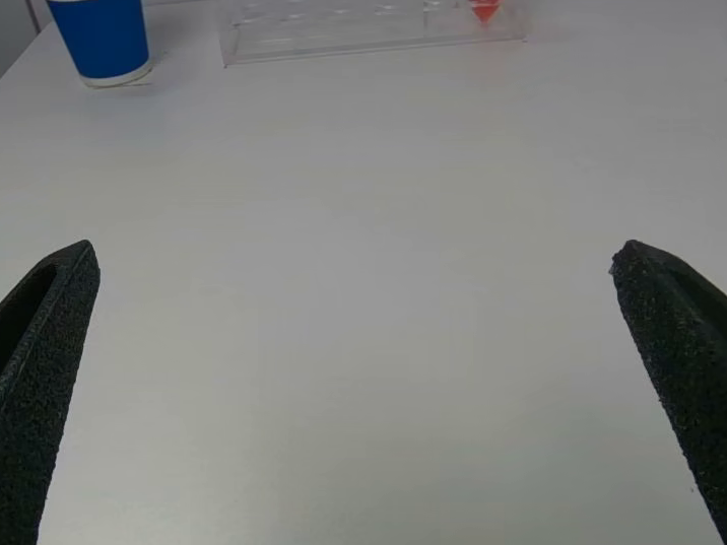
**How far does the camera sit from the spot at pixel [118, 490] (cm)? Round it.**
23 centimeters from the camera.

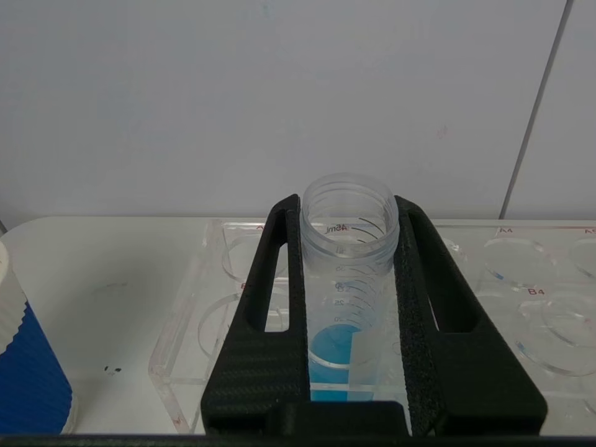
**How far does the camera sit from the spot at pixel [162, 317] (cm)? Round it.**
27 centimeters from the camera.

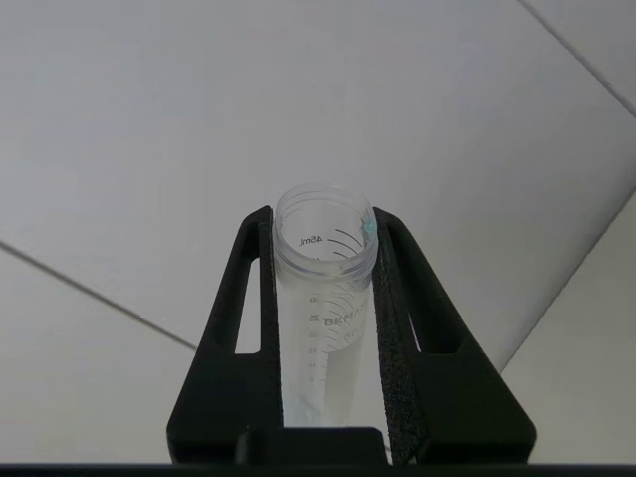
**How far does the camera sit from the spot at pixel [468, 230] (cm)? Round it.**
41 centimeters from the camera.

